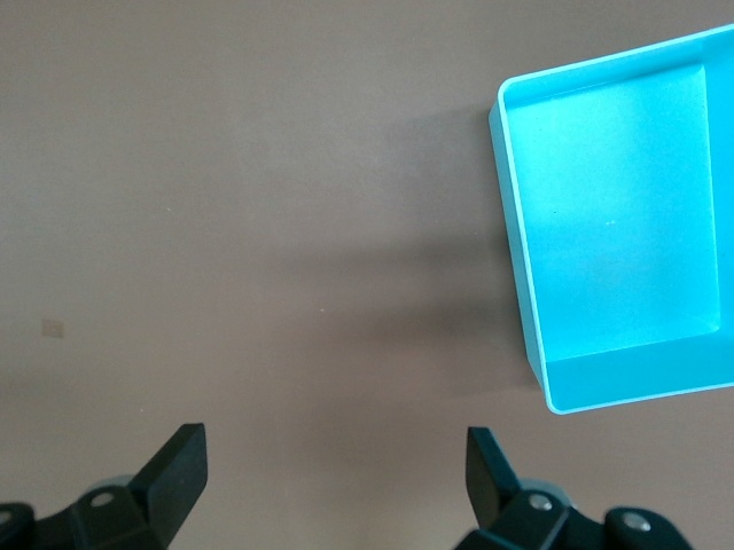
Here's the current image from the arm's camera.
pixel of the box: [523, 264]
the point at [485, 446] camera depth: 5.2 inches
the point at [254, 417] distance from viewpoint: 22.5 inches
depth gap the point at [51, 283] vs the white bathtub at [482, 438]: not in this picture
